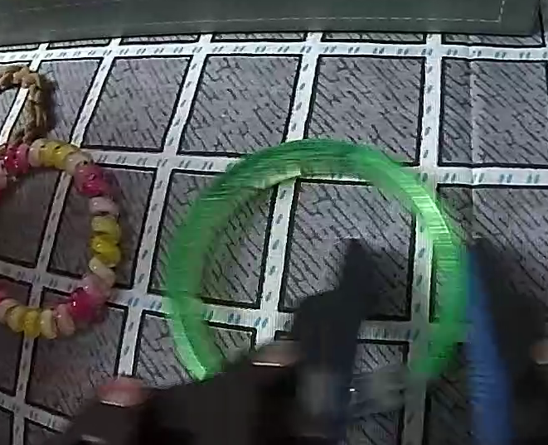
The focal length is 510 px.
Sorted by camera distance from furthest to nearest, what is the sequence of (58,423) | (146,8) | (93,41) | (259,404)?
(93,41) → (146,8) → (58,423) → (259,404)

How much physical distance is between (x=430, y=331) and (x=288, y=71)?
0.091 metres

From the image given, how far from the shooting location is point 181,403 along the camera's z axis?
0.263ft

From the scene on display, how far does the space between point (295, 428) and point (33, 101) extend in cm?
16.0

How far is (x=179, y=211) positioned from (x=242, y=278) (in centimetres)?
2.8

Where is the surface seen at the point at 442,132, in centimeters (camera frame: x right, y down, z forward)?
(4.8, -2.6, 13.8)

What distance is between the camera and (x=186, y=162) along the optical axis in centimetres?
15.6

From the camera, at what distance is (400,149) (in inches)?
5.52

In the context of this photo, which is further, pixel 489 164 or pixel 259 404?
pixel 489 164

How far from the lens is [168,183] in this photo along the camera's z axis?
155 mm

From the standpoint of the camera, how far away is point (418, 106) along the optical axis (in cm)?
14.3

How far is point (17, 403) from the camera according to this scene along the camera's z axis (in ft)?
0.479

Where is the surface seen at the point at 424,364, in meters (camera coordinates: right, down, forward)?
(0.036, 0.036, 0.121)

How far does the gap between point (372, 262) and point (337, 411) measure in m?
0.062

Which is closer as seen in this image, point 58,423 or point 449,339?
point 449,339

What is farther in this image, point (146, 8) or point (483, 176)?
point (146, 8)

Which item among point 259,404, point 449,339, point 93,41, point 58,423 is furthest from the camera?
point 93,41

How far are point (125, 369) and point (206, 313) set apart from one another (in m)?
0.031

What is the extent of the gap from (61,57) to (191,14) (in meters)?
0.065

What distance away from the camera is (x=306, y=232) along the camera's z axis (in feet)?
0.458

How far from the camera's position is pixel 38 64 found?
19.0 cm

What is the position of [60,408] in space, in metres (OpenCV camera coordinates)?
(-0.069, 0.059, 0.142)

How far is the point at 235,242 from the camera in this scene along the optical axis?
5.68 inches
